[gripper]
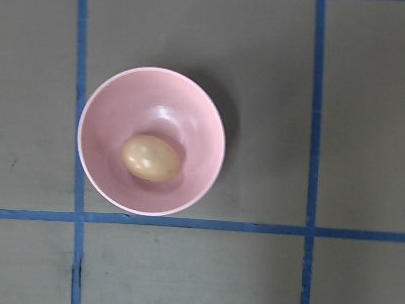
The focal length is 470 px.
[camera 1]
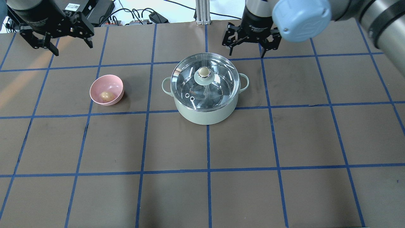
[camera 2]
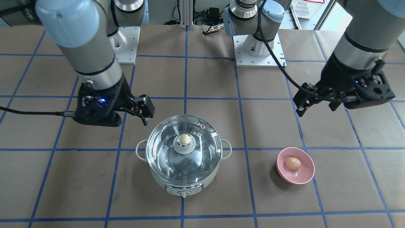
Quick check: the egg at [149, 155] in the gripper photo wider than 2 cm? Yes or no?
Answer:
yes
